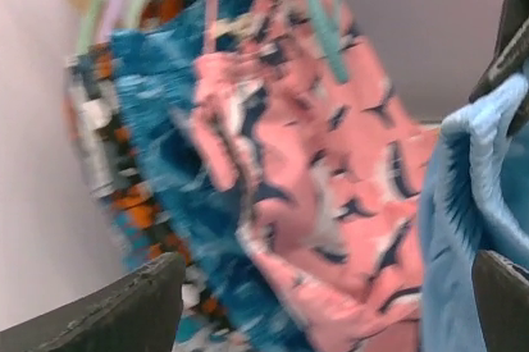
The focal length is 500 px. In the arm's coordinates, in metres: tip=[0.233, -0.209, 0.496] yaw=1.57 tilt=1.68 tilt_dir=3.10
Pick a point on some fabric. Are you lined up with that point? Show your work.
Fabric: at (512, 196)
Where the gripper would land if lowered vertically: below the image
Gap right in the image ≈ 0.060 m
Gap up in the image ≈ 0.048 m
Image right, in the arm's axes = (cos(yaw), sin(yaw)) = (cos(1.57), sin(1.57)) = (0.001, 1.000)
Image up, in the arm's axes = (-sin(yaw), cos(yaw)) = (-1.000, 0.001)
Move = gap right · image right + gap up · image up = 0.060 · (0.001, 1.000) + 0.048 · (-1.000, 0.001) = (-0.048, 0.060) m
Target = tip + move = (0.233, -0.209) + (-0.048, 0.060) = (0.185, -0.149) m
Length of the move = √((-0.048)² + 0.060²) = 0.077 m
Lined up (within 0.02 m)? 0.077 ≥ 0.02, so no
